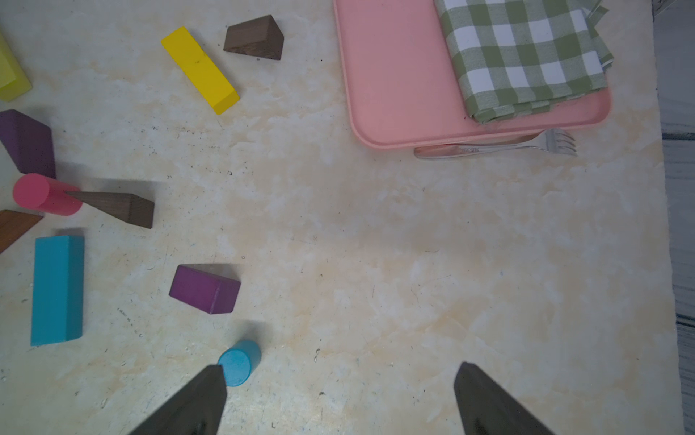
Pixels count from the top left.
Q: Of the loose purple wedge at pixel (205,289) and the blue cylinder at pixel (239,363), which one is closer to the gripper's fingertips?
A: The blue cylinder.
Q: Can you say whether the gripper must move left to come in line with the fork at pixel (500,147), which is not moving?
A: No.
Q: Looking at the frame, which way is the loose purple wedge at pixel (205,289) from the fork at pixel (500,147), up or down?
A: Down.
